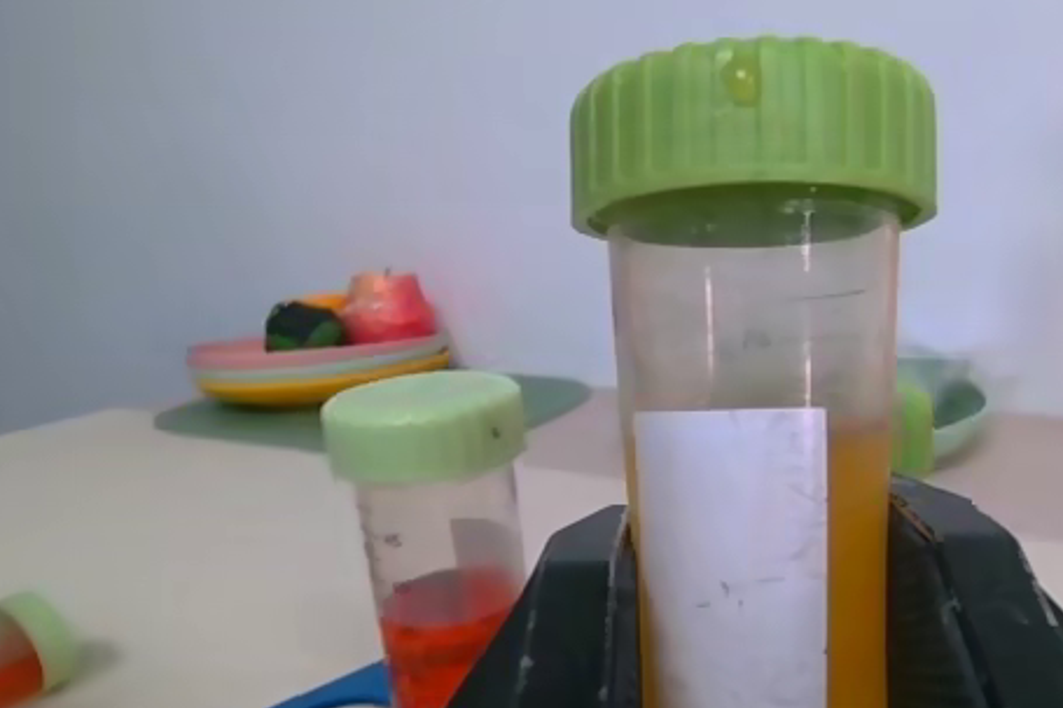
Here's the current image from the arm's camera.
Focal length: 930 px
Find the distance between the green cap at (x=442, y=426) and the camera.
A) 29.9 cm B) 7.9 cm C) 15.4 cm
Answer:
C
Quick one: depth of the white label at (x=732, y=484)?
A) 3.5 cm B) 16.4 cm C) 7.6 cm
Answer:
C
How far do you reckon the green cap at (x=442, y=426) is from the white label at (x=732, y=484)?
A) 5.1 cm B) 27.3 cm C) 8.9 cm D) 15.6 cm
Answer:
C
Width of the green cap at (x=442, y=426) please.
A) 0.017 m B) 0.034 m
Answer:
B
